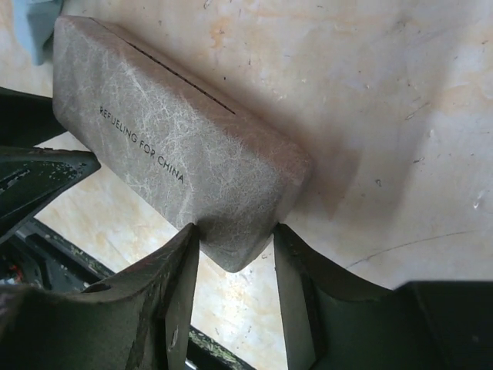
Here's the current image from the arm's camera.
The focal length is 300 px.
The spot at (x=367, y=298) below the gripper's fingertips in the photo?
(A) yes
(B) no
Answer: A
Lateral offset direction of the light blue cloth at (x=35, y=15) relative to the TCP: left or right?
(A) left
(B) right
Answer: A
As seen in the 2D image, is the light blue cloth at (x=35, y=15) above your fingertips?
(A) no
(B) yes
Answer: B
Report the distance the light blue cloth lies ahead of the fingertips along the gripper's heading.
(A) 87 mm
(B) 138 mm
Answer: B
